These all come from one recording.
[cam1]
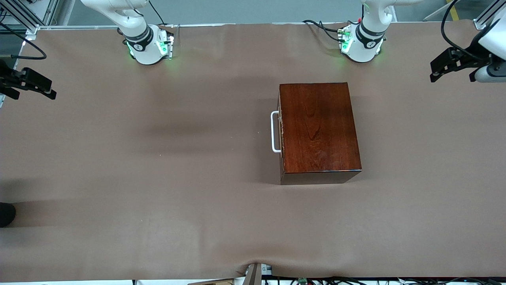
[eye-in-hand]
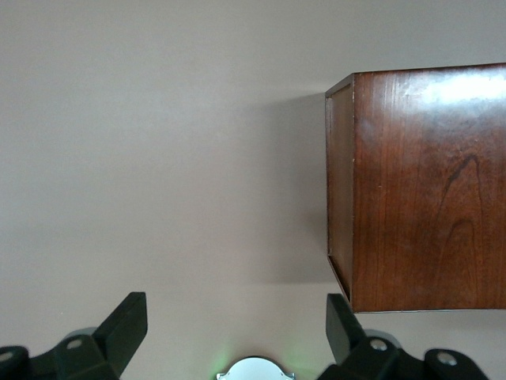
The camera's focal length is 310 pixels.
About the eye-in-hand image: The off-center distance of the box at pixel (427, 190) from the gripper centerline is 246 millimetres to the right.
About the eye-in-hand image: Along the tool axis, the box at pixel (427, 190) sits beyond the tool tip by 260 millimetres.
